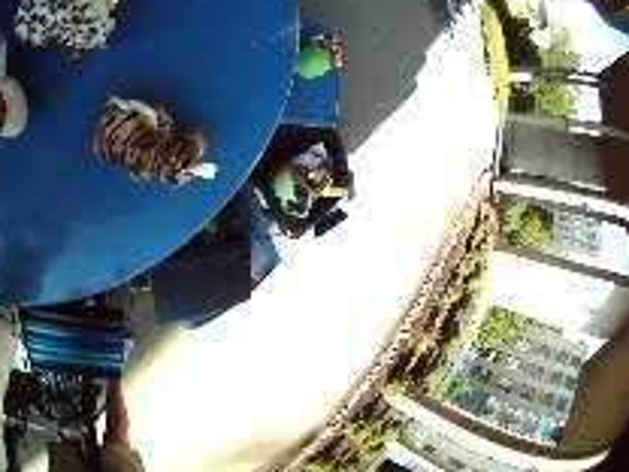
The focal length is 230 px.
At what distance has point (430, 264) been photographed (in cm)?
432.5

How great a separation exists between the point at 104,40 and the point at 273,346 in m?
2.04

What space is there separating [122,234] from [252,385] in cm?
200.4

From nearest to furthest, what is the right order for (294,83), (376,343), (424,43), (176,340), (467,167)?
(294,83) < (176,340) < (424,43) < (376,343) < (467,167)

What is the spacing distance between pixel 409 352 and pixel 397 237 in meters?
3.17

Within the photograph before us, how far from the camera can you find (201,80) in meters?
0.29

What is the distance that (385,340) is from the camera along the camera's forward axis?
3.76 meters

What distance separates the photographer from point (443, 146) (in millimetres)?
3437

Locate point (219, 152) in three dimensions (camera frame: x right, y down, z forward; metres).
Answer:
(-0.166, -0.143, 0.355)

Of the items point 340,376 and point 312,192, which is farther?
point 340,376

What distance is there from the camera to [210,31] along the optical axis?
0.850ft

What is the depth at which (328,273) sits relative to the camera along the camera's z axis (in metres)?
2.04

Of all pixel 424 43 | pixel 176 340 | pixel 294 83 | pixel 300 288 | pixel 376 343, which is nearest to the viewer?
pixel 294 83

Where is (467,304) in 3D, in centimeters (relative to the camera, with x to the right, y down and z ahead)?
(378.7, 178.4, 511.5)

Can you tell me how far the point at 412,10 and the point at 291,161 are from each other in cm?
313.0

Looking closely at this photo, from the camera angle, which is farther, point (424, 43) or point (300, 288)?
point (424, 43)

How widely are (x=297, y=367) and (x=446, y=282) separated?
4196mm

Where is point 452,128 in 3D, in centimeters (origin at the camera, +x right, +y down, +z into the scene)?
(263.1, -183.2, 361.4)

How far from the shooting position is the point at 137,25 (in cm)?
17.8

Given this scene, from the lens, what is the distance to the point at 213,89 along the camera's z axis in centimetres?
30.7

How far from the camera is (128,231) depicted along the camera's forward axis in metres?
0.29

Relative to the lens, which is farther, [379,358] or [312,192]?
[379,358]

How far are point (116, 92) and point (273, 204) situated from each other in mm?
846
